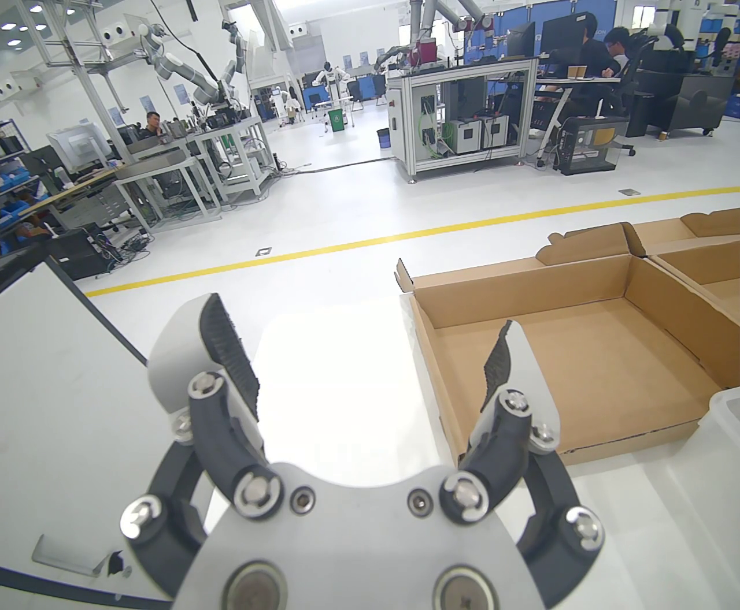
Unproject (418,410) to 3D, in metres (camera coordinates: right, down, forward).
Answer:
(0.069, 0.121, 0.327)

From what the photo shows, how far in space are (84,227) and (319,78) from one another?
5.068m

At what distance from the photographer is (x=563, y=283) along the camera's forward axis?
381mm

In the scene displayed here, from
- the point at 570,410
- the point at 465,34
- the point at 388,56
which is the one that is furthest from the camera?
the point at 388,56

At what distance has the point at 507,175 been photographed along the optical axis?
2610 millimetres

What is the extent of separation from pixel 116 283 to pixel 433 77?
134.24 inches

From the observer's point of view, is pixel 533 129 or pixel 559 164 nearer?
pixel 559 164

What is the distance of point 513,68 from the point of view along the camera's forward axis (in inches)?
92.56

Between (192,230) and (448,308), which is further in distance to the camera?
(192,230)

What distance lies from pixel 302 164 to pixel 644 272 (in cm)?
453.9

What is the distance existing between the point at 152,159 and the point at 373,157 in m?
2.707

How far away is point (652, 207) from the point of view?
1.838 metres

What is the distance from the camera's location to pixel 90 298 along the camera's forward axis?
226.5 centimetres

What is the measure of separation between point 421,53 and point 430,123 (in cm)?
61.2

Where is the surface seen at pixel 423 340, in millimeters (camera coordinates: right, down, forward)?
(71, 35, 311)

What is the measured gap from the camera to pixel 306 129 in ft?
18.628

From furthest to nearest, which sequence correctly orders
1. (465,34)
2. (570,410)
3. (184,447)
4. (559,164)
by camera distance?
(465,34) > (559,164) > (570,410) > (184,447)

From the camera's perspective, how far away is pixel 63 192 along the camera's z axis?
248.8 centimetres

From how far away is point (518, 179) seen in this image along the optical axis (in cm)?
250.8

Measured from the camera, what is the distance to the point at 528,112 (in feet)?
8.683

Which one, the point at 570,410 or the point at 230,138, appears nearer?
the point at 570,410

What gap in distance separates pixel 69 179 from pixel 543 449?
14.590 ft

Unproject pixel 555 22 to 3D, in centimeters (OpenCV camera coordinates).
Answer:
(170.5, -251.1, 214.2)
